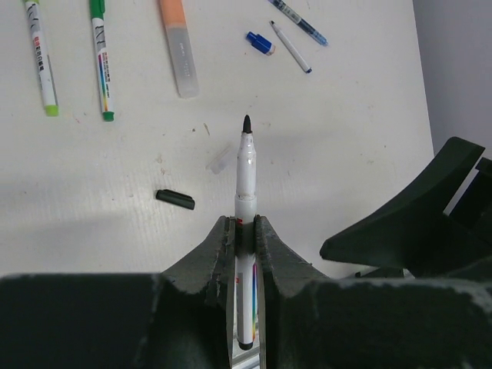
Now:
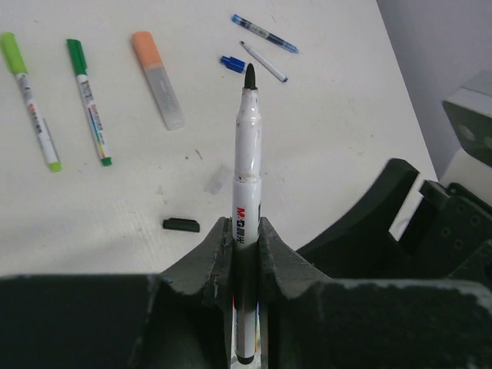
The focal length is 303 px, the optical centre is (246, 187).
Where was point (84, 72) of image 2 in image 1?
[101, 16]
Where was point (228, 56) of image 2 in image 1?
[256, 33]
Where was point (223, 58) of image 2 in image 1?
[250, 34]
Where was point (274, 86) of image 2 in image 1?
[297, 75]
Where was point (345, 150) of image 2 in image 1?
[356, 155]
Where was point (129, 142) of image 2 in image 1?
[136, 101]
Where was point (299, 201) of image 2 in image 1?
[300, 198]
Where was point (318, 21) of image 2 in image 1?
[353, 18]
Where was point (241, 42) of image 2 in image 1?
[271, 22]
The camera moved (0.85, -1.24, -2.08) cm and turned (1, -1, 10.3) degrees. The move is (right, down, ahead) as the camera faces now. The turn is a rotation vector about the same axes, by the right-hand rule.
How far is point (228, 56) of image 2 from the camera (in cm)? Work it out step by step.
Same point in image 1: (256, 33)
Lens distortion: small
With the camera's turn undone = (256, 33) rotated by (-1, 1, -10.3) degrees = (234, 40)
Shift in y = 40 - 56 = -16 px
Pixels from centre = 40 - 187 = -147 px
Depth = (focal length * move down - pixels from centre * move ahead) / shift = (303 * (-1.24) - (-147) * (-2.08)) / (-16) = (-375.72 - 305.76) / (-16) = -681.48 / (-16) = 42.6 cm
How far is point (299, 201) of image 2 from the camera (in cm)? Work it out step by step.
Same point in image 1: (300, 198)
Lens distortion: small
With the camera's turn undone = (300, 198) rotated by (-1, 1, -10.3) degrees = (307, 193)
Shift in x = 307 - 299 = 8 px, too small to triangulate
Depth by eye ~ 43.6 cm
